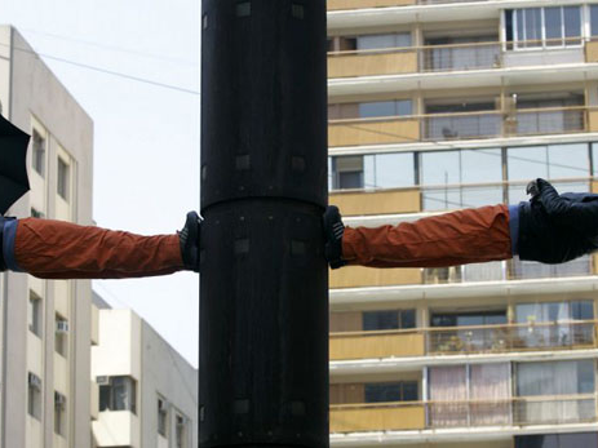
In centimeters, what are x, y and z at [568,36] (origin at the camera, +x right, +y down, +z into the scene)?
(1065, -739, 7725)

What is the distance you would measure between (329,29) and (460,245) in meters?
71.2

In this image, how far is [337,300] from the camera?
7402 cm

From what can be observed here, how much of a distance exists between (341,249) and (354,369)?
6467 centimetres

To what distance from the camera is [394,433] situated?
72233 millimetres

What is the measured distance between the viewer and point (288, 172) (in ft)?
27.2

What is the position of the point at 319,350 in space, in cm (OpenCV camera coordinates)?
(9, 53, 819)

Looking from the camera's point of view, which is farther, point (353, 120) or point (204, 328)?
point (353, 120)

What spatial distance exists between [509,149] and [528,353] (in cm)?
833

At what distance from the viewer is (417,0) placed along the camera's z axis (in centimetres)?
7743

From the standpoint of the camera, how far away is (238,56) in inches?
330

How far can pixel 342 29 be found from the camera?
254 feet

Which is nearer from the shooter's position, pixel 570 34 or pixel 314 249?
pixel 314 249

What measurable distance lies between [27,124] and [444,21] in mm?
16969

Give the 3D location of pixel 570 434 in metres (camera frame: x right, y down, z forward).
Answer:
(9.97, 7.74, 72.00)

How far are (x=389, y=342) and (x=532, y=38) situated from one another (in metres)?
13.9

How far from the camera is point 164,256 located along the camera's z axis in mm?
8377

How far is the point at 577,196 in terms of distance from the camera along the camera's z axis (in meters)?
8.46

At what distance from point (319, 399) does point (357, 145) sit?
6814cm

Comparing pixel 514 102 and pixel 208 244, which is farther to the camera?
pixel 514 102

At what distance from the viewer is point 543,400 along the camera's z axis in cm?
7242
